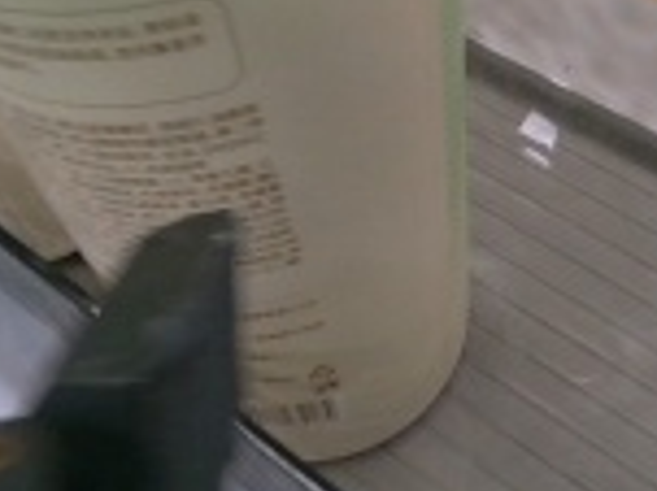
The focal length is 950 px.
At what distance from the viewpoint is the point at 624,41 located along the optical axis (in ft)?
0.822

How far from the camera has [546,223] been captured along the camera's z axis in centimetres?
25.7

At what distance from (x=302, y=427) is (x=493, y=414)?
5.0cm

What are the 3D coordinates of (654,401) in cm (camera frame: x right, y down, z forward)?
(8.0, 3.8, 22.6)

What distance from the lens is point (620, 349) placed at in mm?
235

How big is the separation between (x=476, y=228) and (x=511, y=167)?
0.076ft

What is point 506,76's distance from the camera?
0.286m

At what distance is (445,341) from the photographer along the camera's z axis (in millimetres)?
217

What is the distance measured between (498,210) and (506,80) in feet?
0.155

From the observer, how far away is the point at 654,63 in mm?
248

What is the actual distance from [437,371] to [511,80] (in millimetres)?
106

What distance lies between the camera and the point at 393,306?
0.185m

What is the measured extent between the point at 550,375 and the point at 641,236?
48 mm

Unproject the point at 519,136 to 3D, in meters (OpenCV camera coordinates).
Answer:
(0.056, -0.032, 0.274)

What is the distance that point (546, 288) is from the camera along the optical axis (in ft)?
0.809

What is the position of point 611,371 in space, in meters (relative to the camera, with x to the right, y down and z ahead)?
(0.071, 0.031, 0.232)

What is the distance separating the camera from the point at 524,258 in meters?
0.252
